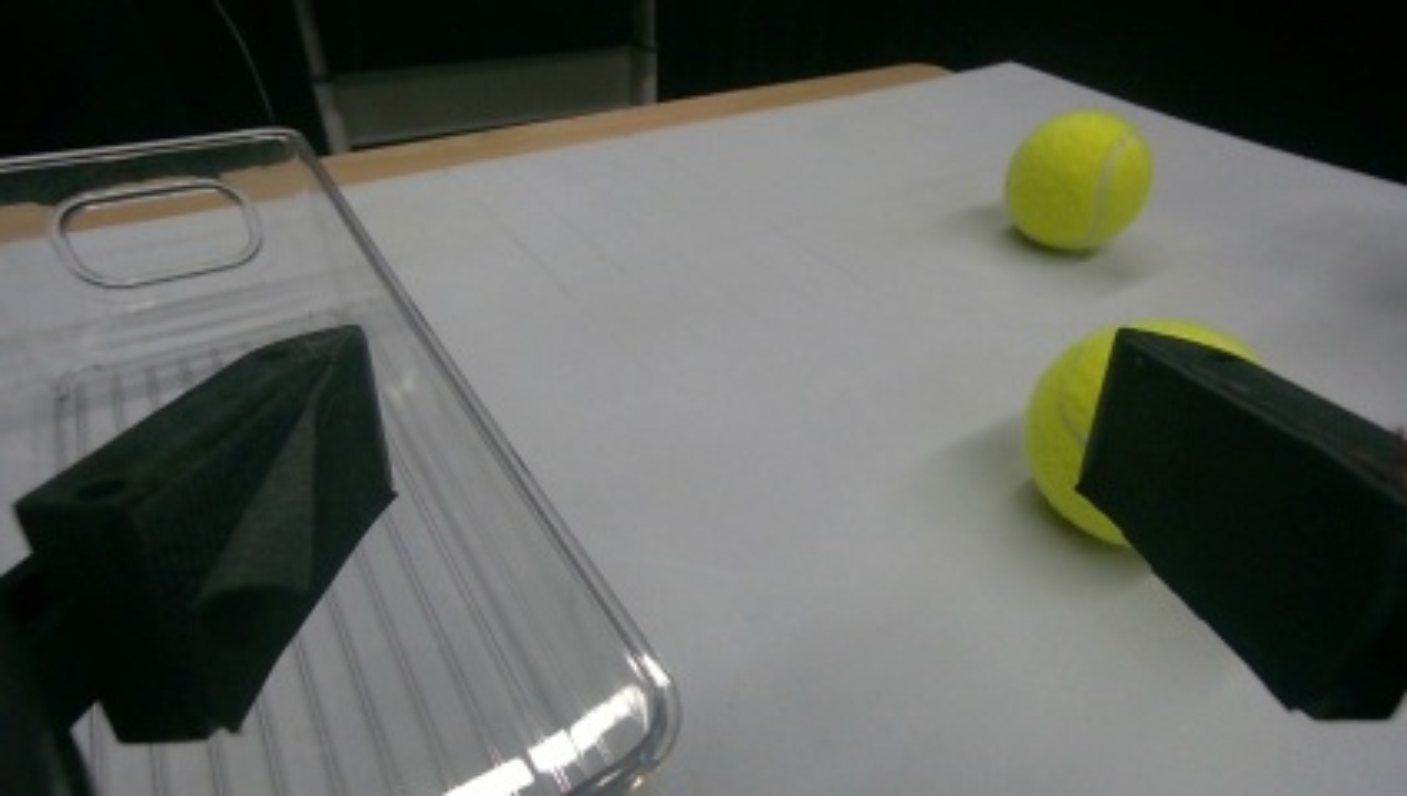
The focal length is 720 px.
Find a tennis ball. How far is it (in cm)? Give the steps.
Location: (1083, 160)
Opposite edges: (1031, 133), (1122, 224)
Size in pixels = √((1122 − 1031)² + (224 − 133)²) = 129 px
Physical size ≈ 6.3 cm
Depth = focal length × physical size ÷ size in pixels = 720 × 6.3 ÷ 129 = 35.2 cm
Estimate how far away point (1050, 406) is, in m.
0.21
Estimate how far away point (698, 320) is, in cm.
30.0
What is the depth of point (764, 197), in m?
0.40
